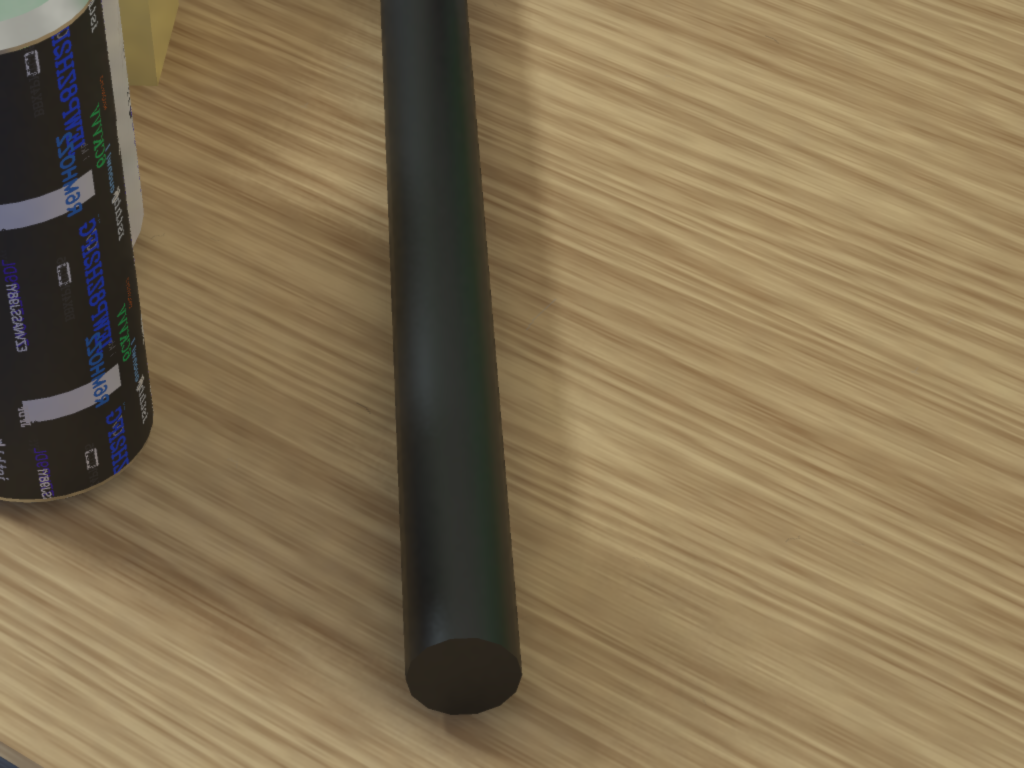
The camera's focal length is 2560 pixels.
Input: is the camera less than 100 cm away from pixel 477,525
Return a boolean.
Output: true
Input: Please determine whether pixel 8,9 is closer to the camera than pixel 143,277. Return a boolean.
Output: true
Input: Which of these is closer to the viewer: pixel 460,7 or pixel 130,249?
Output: pixel 130,249
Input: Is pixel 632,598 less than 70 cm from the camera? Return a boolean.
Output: true
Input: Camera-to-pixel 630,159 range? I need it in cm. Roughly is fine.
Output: about 70 cm
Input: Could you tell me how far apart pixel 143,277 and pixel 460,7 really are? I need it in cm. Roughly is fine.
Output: about 13 cm
